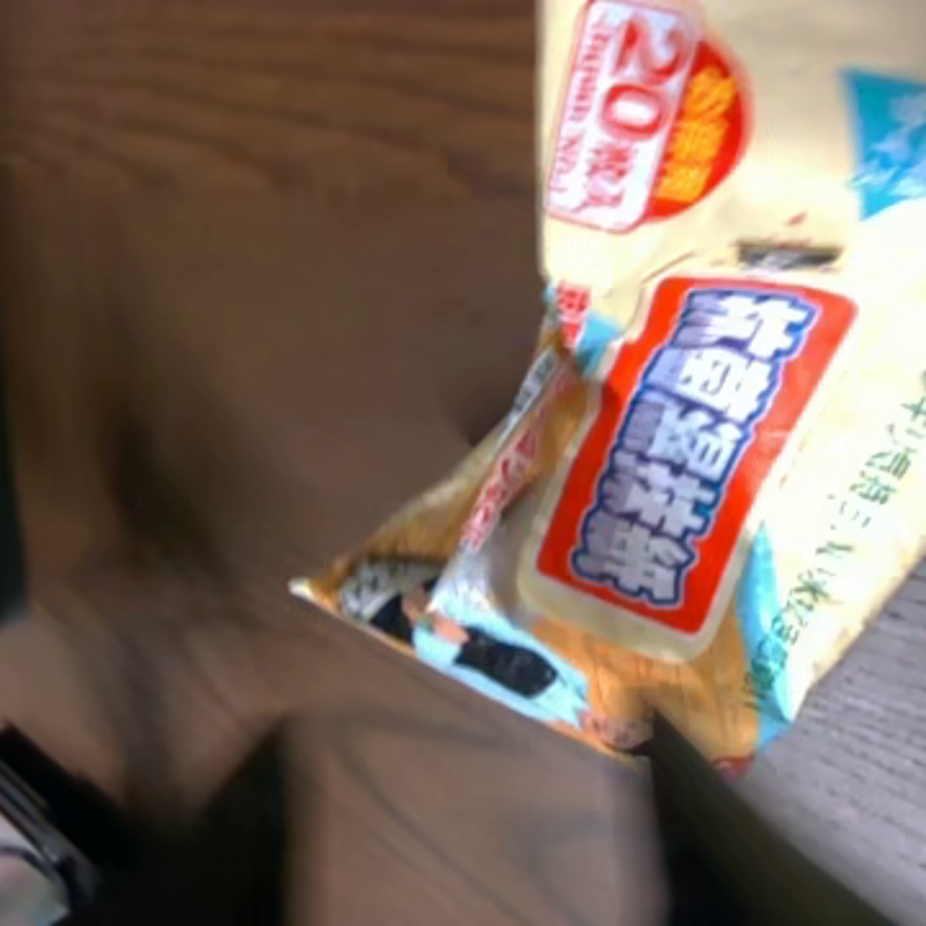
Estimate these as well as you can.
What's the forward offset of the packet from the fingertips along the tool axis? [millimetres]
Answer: Counting only the direction the gripper points, the packet is ahead of the jaw tips by 86 mm.
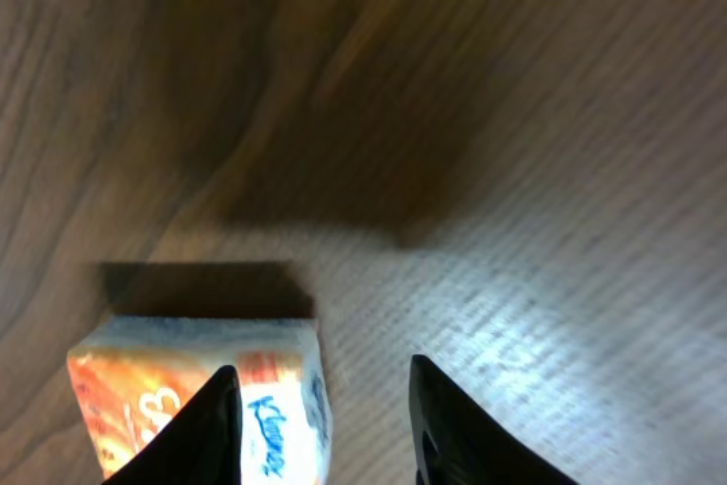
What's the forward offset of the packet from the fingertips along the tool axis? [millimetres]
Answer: Counting only the direction the gripper points, the packet is ahead of the jaw tips by 25 mm.
